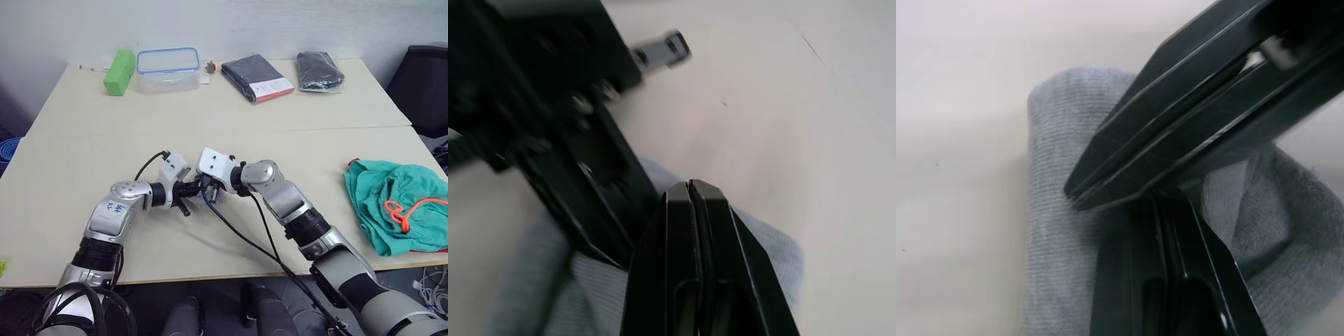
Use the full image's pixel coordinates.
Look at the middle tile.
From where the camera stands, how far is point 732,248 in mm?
62

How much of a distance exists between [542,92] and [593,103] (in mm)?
18

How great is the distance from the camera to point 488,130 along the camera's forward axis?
0.087 m

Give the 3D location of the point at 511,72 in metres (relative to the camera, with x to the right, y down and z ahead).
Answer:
(-0.042, -0.024, 0.071)

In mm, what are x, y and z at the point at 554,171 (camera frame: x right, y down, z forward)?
(-38, 2, 88)

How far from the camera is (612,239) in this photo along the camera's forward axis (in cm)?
9.0

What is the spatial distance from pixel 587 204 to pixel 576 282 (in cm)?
2.5

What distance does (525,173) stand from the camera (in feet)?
0.294

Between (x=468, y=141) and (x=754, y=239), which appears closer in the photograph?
(x=754, y=239)

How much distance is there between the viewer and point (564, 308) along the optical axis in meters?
0.083

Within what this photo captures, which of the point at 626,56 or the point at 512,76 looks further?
the point at 626,56

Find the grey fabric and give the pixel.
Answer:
(766, 241)

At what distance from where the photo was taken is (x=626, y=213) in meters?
0.091

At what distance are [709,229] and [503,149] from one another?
7.1 cm

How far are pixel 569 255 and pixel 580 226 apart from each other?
1.3 centimetres

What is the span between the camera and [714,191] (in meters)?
0.085

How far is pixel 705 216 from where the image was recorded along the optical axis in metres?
0.069
